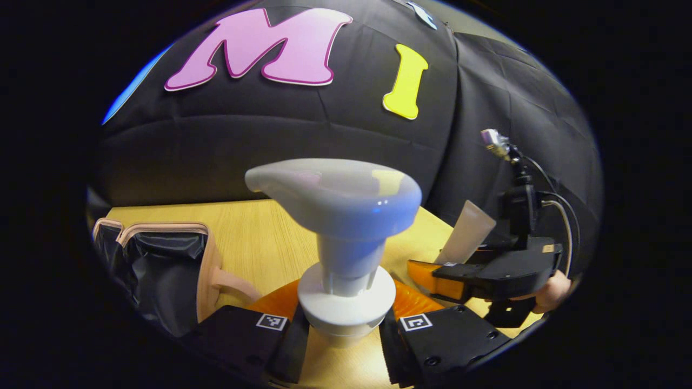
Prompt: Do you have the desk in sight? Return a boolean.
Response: True

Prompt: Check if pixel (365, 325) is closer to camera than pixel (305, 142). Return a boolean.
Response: True

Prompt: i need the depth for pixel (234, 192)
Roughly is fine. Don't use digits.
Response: Three hundred fifty-nine millimetres

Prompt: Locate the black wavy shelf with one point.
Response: Can't see any black wavy shelf

